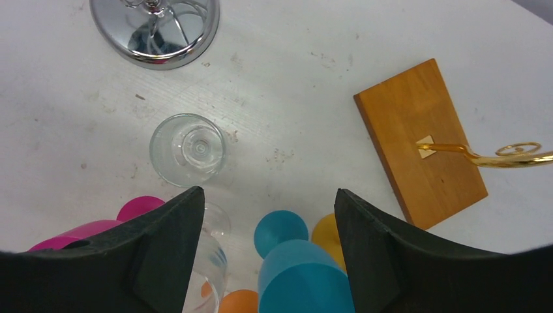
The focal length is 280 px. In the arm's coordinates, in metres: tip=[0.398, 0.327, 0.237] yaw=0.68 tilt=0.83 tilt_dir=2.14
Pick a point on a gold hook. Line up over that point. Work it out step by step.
Gold hook: pixel (521, 158)
Where the gripper would land: (252, 162)
Error right in the picture ≈ 0.220 m
Error up in the picture ≈ 0.013 m
Picture right, in the arm's axes = (cos(yaw), sin(yaw)) = (cos(0.68), sin(0.68)) = (0.778, 0.629)
Picture up, in the arm's axes = (-sin(yaw), cos(yaw)) = (-0.629, 0.778)
Move = error right × picture right + error up × picture up = 0.220 × (0.778, 0.629) + 0.013 × (-0.629, 0.778) = (0.163, 0.148) m
New position = tip + move = (0.398, 0.327) + (0.163, 0.148) = (0.561, 0.475) m
Distance to move = √(0.163² + 0.148²) = 0.220 m
Already lined up (within 0.02 m)? 0.220 ≥ 0.02, so no
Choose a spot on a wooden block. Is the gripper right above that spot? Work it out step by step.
Wooden block: pixel (405, 105)
Where the gripper would land: (252, 162)
Error right in the picture ≈ 0.204 m
Error up in the picture ≈ 0.074 m
Picture right, in the arm's axes = (cos(yaw), sin(yaw)) = (cos(0.68), sin(0.68)) = (0.778, 0.629)
Picture up, in the arm's axes = (-sin(yaw), cos(yaw)) = (-0.629, 0.778)
Move = error right × picture right + error up × picture up = 0.204 × (0.778, 0.629) + 0.074 × (-0.629, 0.778) = (0.112, 0.186) m
New position = tip + move = (0.398, 0.327) + (0.112, 0.186) = (0.510, 0.513) m
Distance to move = √(0.112² + 0.186²) = 0.217 m
Lined up (within 0.02 m)? 0.217 ≥ 0.02, so no
